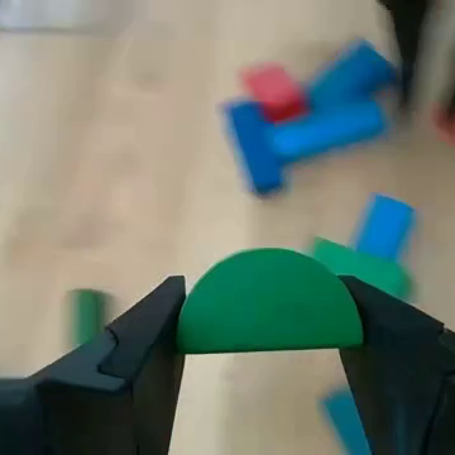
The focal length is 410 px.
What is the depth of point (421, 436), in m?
0.065
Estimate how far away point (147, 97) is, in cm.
33.4
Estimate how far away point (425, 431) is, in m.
0.064
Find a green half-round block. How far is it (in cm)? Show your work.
Position in the image: (268, 302)
Edge pixels: (184, 303), (351, 296)
Size in the image = sqrt((351 - 184)**2 + (303 - 296)**2) = 167 px
Physical size ~ 3.4 cm
Depth = focal length * physical size / size in the image = 410 * 3.4 / 167 = 8.3 cm
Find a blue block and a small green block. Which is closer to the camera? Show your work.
Blue block: pixel (383, 233), depth ~ 24.8 cm
Small green block: pixel (381, 272), depth ~ 22.1 cm
Depths: 22.1 < 24.8
Answer: small green block
